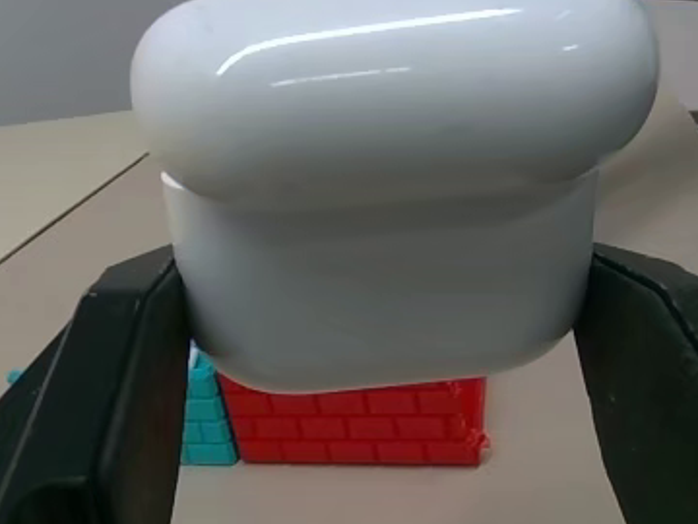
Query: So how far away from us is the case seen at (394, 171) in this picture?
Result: 72 mm.
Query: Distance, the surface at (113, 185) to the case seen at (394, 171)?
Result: 475 mm.
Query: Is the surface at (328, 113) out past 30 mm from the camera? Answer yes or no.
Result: Yes.
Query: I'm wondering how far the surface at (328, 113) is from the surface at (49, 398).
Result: 35 mm.
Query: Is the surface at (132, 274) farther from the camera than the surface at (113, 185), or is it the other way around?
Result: The surface at (113, 185).
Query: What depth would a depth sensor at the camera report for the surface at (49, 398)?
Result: 64 mm.
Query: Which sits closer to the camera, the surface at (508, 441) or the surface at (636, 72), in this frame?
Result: The surface at (636, 72).
